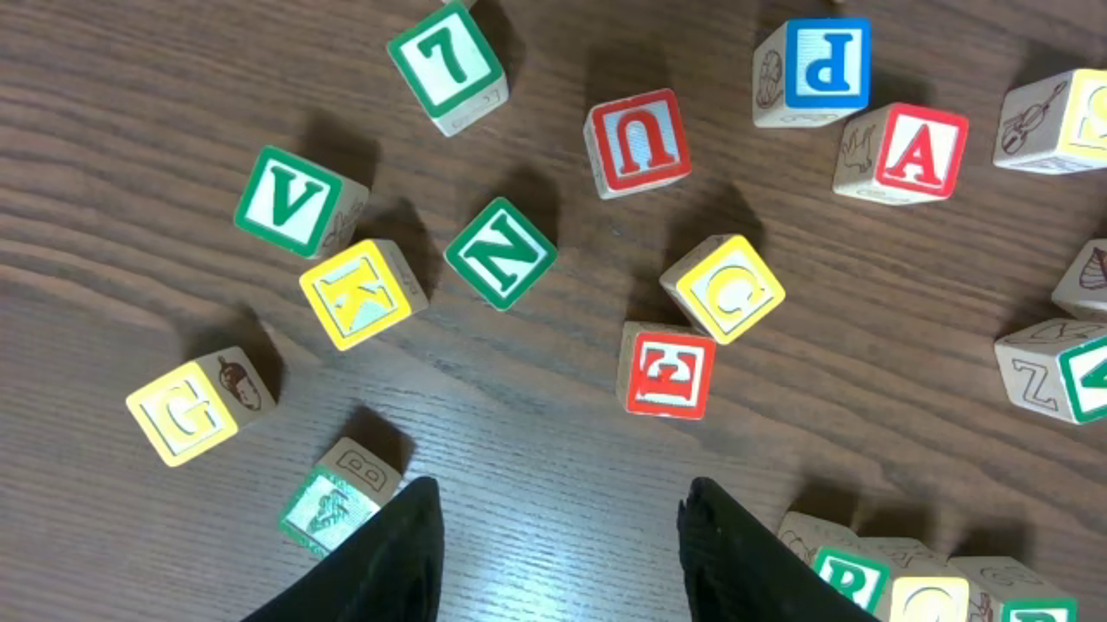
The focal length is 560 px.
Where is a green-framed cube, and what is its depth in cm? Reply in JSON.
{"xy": [502, 253], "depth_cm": 19.4}
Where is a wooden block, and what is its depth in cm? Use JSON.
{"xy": [204, 399], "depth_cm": 19.7}
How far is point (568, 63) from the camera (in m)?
0.22
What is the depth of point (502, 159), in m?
0.22
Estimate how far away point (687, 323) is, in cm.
22.9
